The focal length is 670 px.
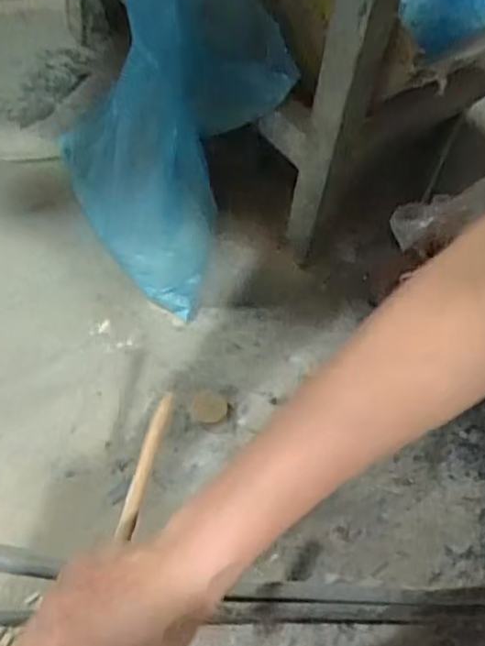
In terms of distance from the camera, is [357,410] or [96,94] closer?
[357,410]

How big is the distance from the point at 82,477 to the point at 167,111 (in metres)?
0.28

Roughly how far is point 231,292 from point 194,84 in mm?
173

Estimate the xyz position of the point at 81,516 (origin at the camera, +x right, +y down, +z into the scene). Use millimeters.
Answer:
(-120, 144, 493)

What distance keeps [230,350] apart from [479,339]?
28.9cm

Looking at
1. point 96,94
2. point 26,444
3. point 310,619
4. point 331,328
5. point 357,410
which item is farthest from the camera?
point 96,94

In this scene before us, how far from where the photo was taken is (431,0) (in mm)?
516

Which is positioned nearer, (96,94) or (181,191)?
(181,191)

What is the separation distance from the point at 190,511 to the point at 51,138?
1.418 ft

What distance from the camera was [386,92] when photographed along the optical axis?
52.3cm

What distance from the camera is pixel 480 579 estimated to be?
49.7cm

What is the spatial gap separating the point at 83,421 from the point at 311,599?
21.7cm

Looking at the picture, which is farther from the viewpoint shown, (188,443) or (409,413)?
(188,443)

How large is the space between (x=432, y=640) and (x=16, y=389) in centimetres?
36.5

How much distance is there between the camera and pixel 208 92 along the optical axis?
52.5 centimetres

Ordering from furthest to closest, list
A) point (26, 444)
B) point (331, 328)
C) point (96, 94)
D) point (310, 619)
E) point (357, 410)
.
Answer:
point (96, 94) > point (331, 328) > point (26, 444) > point (310, 619) > point (357, 410)

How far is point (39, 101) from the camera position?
673 mm

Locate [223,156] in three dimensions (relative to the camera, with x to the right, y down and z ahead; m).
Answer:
(-0.019, -0.163, 0.663)

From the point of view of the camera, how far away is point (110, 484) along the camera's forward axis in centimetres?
50.6

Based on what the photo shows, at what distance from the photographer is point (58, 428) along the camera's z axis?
0.52 metres

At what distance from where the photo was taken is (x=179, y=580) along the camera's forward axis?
1.028ft

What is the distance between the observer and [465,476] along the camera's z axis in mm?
533

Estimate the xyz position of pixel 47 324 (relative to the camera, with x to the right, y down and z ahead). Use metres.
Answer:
(-0.165, 0.002, 0.563)
